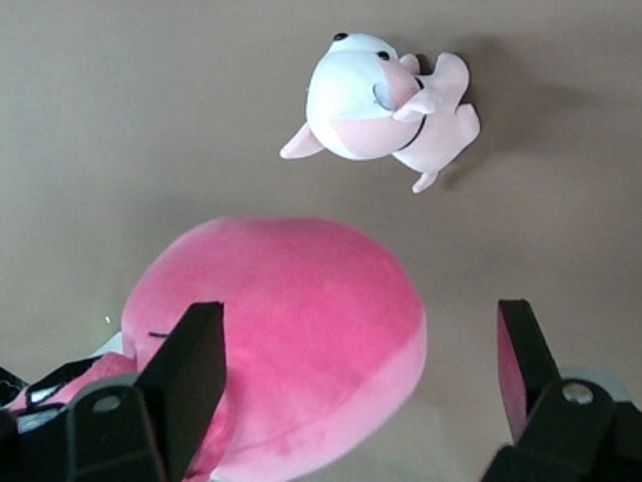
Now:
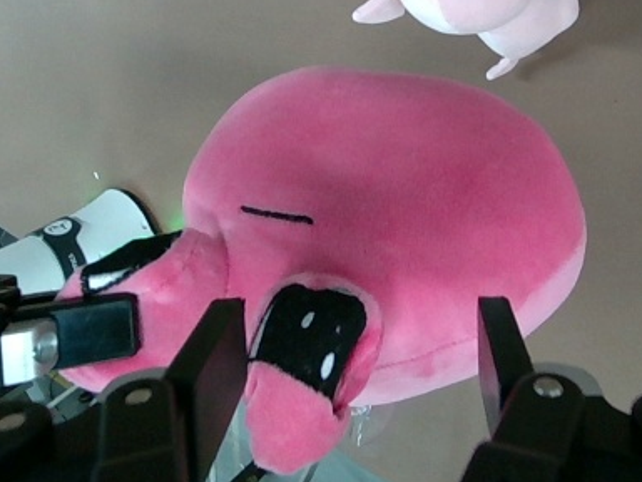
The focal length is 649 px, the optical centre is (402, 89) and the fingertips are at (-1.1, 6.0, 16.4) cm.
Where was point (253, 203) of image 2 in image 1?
[155, 329]
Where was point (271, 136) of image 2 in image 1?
[172, 277]
